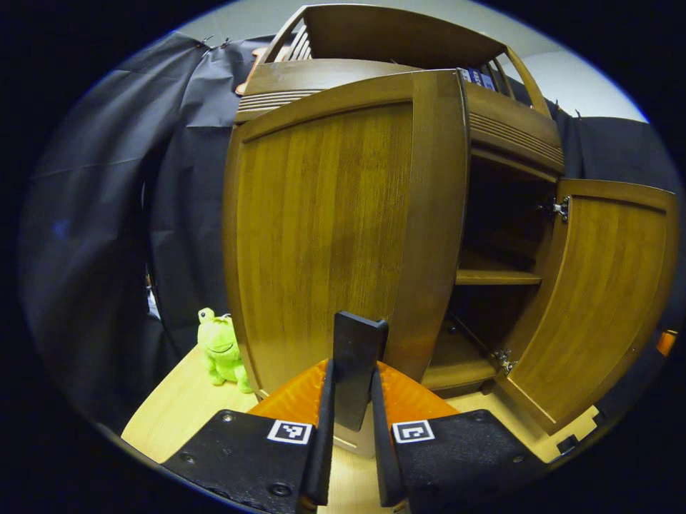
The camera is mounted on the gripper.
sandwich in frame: No.
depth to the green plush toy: 39.1 centimetres.
